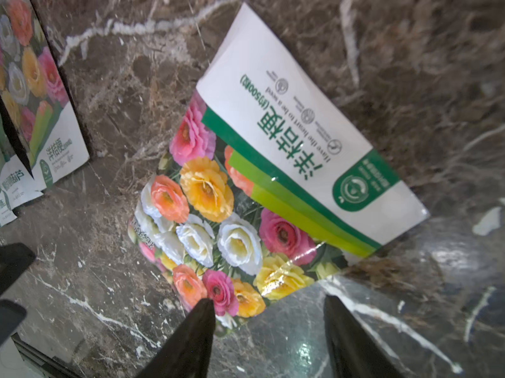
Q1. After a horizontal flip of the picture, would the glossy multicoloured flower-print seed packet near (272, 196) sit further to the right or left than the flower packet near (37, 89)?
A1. left

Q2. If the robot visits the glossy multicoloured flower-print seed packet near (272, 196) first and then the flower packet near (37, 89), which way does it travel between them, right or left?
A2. left

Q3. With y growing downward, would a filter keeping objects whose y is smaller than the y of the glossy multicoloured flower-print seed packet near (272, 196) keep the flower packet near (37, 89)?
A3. yes

